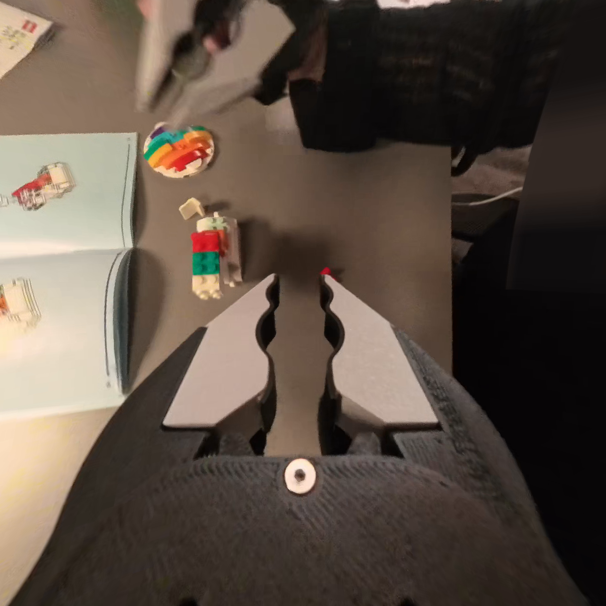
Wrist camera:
The distance between the lens and the black bag @ [410, 81] is 23.4 centimeters.
From the lens, the round rainbow disc @ [179, 149] is about 23.6 centimeters away.
In camera coordinates, the open instruction booklet @ [65, 261] has a depth of 19.3 centimeters.
Measured from the camera, the brown table @ [361, 212] is 24.8 centimeters away.
In camera coordinates, the leaflet @ [19, 38] has a depth of 26.3 centimeters.
The camera sees the spot at [369, 71] at a depth of 22.9 centimeters.
The Euclidean distance from the spot at [27, 451] to the open instruction booklet @ [65, 261] measures 13.2 centimeters.
The estimated depth of the spot at [267, 96] from the camera is 19.0 centimeters.
